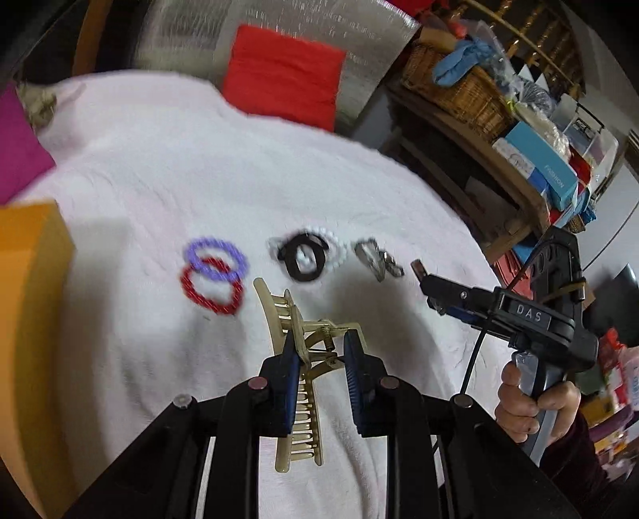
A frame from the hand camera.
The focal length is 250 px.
Given point column 348, row 267 and point column 475, row 187, the farther one from the lens is point column 475, row 187.
Point column 272, row 201 lies at roughly 301 millimetres from the camera.
The z-distance from the camera to point column 519, row 224 is 605 millimetres.
Comparing point column 278, row 263 with point column 461, row 262, the nearer to the camera is point column 278, row 263.
The photo places point column 449, row 83 at a depth of 502 millimetres.
Taking depth into account, point column 272, row 201 and point column 461, row 262 are 403 millimetres apart.
